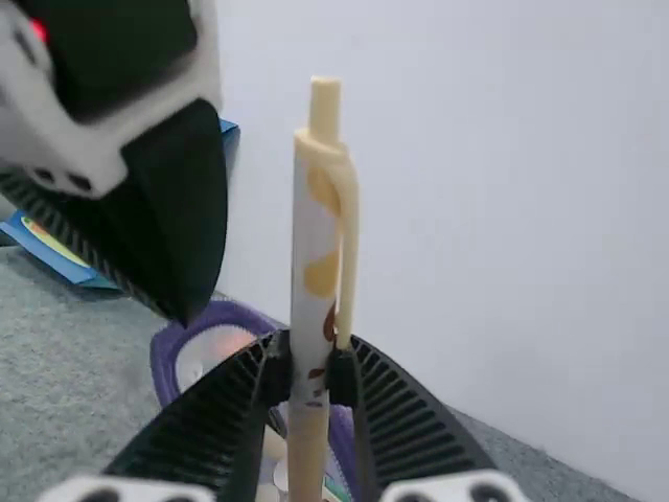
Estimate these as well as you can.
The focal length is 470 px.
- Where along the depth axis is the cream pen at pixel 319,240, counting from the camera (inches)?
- It's about 4.3 inches away.
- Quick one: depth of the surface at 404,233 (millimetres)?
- Somewhere near 504 millimetres.
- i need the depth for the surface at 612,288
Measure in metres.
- Maybe 0.405 metres.
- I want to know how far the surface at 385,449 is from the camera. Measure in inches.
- 3.3 inches from the camera.
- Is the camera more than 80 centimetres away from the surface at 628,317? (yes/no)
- No.
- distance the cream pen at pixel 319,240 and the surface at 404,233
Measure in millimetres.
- ~401 millimetres
